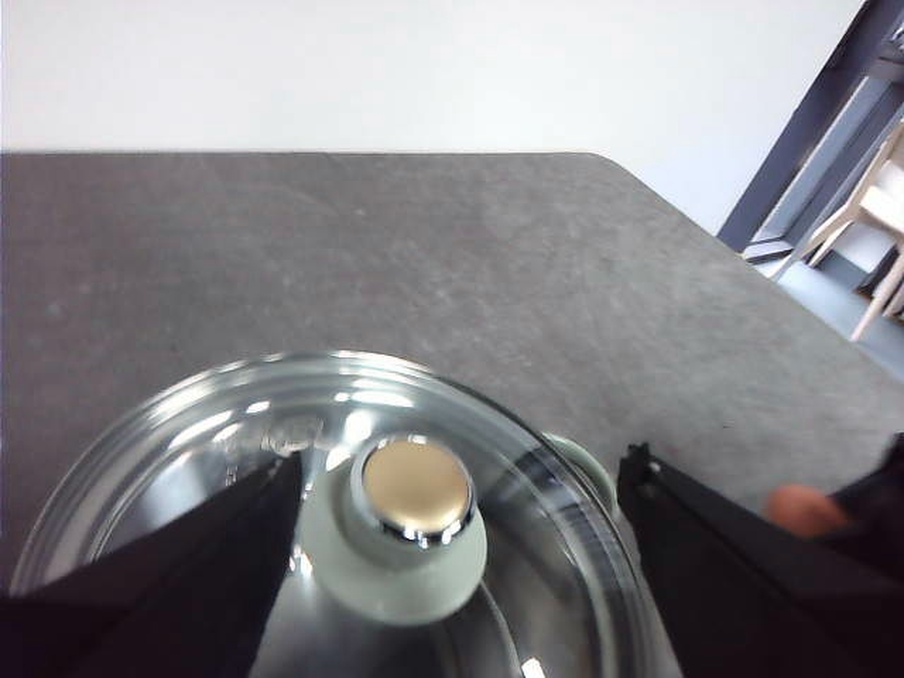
> Would pushing the lid toward the knob send it rightward in this image?
Yes
> From the camera's view, to catch the lid before it topples sideways into the knob, put the support on its left or right side?
Right
